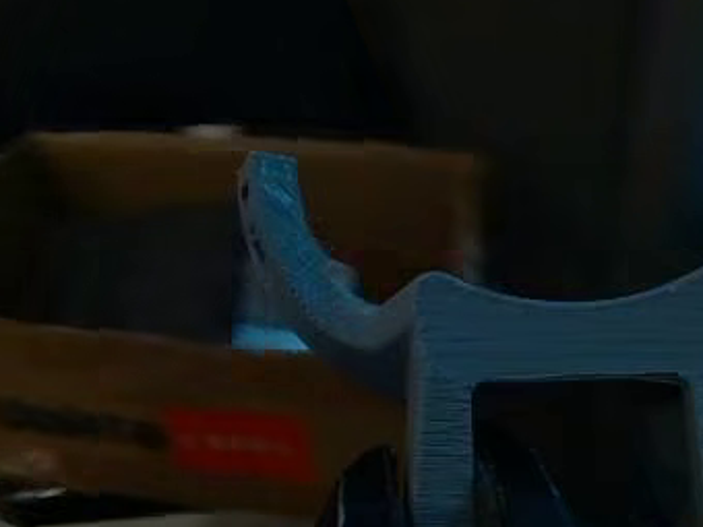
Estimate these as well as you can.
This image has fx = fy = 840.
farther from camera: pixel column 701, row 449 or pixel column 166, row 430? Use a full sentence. Of pixel column 701, row 449 and pixel column 166, row 430, the one sitting further away is pixel column 166, row 430.
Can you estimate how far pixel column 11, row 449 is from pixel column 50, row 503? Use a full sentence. The Euclidean distance from pixel column 50, row 503 to pixel column 11, row 449 measures 0.064 meters.
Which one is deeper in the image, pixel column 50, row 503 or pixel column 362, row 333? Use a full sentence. As for pixel column 362, row 333 and pixel column 50, row 503, the farther away is pixel column 50, row 503.
